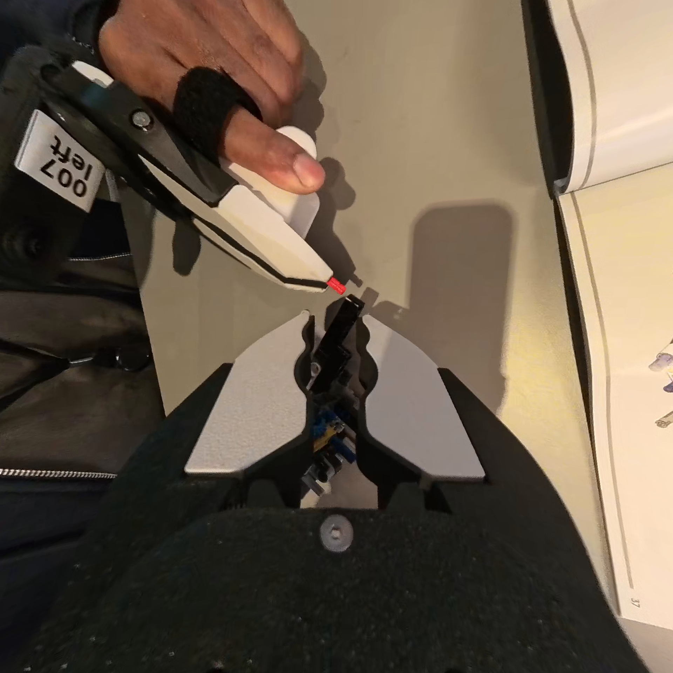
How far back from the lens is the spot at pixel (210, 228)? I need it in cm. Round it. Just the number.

15

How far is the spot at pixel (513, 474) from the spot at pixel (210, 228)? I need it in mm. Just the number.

166

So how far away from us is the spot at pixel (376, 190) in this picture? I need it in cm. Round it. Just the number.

17

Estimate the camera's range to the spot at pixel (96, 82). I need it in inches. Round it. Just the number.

5

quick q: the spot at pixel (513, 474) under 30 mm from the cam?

No

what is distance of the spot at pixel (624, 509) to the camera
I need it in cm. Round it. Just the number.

12

